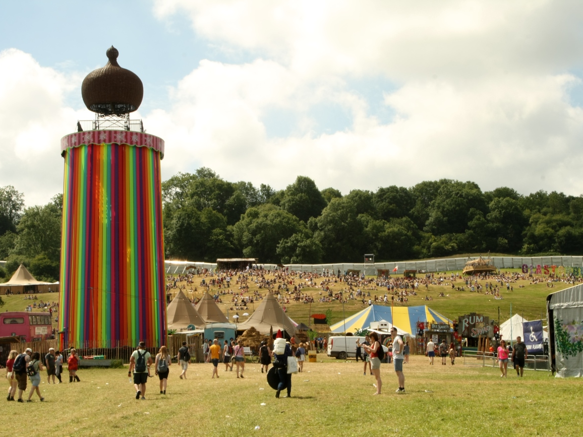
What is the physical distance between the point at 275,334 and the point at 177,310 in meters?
6.77

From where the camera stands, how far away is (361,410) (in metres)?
11.6

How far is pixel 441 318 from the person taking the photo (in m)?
39.6

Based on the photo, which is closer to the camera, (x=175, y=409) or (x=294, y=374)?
(x=175, y=409)

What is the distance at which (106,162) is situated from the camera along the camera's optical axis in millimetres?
30296

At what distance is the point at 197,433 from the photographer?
415 inches

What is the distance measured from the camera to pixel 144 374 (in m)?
14.8

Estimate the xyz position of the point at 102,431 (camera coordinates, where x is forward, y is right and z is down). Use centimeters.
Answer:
(1099, -309, 349)

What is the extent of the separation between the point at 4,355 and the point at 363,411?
27.9m

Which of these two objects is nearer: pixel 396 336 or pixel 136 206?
pixel 396 336

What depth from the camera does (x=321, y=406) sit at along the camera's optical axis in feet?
40.6

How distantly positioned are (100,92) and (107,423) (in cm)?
2211

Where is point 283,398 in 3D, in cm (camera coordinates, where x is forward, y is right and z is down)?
(1374, -17, 370)

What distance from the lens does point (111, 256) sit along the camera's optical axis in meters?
29.8

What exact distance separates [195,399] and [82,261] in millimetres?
17126

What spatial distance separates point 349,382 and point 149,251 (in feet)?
52.8

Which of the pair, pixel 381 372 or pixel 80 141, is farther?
pixel 80 141

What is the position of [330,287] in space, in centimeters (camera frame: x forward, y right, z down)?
(6684, 386, 685)

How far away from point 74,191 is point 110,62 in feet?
20.5

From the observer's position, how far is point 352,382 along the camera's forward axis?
56.0 ft

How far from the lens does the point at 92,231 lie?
29.9 metres

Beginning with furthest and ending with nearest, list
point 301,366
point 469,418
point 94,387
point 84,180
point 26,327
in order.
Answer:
point 26,327 > point 84,180 > point 301,366 > point 94,387 > point 469,418

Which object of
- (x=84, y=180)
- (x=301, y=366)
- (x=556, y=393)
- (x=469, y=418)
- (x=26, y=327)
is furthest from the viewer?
(x=26, y=327)
